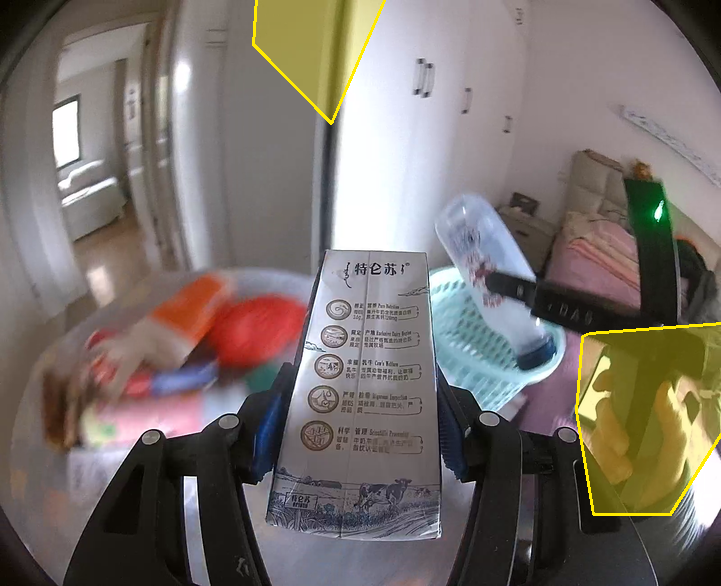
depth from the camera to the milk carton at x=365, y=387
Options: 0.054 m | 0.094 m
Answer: 0.094 m
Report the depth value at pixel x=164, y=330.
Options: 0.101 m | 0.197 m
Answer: 0.197 m
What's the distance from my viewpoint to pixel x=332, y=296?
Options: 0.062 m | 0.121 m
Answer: 0.121 m
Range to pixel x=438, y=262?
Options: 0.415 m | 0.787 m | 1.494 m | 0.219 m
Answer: 1.494 m
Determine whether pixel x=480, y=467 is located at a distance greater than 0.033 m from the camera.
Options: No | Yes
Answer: Yes
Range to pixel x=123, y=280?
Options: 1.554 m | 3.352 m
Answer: 1.554 m
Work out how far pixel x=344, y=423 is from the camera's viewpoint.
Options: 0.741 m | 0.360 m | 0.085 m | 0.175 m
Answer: 0.085 m
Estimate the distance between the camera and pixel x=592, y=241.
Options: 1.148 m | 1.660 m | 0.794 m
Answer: 1.148 m
